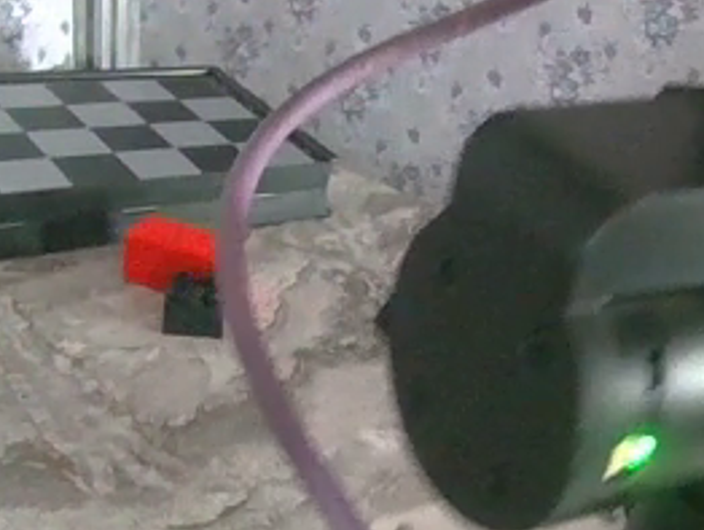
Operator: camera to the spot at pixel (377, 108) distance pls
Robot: 88.4 centimeters
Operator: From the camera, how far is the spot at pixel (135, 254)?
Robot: 61.2 centimeters
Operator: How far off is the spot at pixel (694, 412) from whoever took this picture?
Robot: 16.7 centimeters
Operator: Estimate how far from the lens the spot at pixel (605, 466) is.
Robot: 16.3 centimeters
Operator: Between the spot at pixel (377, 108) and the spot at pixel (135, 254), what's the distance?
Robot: 33.0 centimeters
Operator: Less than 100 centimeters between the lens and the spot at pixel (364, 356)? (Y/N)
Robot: Y
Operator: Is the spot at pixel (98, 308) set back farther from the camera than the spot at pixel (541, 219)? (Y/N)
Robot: Y
